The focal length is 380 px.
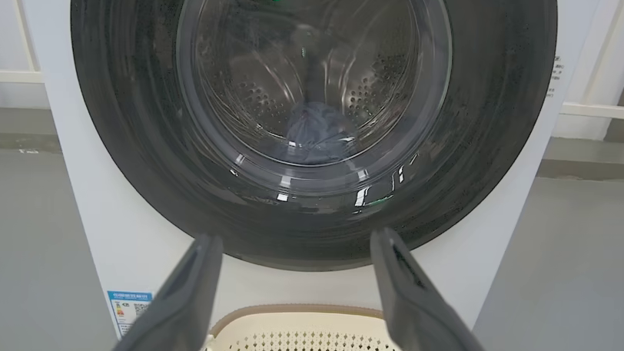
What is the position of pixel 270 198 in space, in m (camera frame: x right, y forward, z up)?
(-0.052, 0.465, -0.029)

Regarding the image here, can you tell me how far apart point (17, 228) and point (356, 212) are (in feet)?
2.724

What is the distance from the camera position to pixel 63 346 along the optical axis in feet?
1.979

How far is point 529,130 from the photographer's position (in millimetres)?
403

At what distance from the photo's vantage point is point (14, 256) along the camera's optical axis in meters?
0.770

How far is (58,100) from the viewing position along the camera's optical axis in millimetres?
409

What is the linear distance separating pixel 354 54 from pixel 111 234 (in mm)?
390

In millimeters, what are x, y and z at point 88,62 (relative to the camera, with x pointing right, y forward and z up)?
(-217, 356, 110)

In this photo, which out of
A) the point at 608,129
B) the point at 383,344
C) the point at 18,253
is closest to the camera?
the point at 383,344

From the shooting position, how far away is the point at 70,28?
34.7 centimetres

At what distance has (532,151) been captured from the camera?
461 millimetres

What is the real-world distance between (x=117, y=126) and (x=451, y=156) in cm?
36.5

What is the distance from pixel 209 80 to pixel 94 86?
0.389 ft

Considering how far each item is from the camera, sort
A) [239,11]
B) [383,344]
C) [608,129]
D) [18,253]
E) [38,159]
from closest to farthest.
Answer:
[239,11] < [383,344] < [18,253] < [38,159] < [608,129]

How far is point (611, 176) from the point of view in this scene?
134.8 centimetres

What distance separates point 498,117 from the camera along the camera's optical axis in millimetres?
398

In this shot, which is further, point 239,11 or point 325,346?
point 325,346

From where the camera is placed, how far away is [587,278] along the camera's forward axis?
844 mm

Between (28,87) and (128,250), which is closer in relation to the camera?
(128,250)

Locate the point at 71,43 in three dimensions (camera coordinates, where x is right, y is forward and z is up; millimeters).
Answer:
(-232, 352, 127)

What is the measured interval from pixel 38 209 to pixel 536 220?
51.81 inches

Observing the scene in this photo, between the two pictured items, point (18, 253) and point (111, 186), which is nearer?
point (111, 186)

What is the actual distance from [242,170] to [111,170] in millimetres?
158
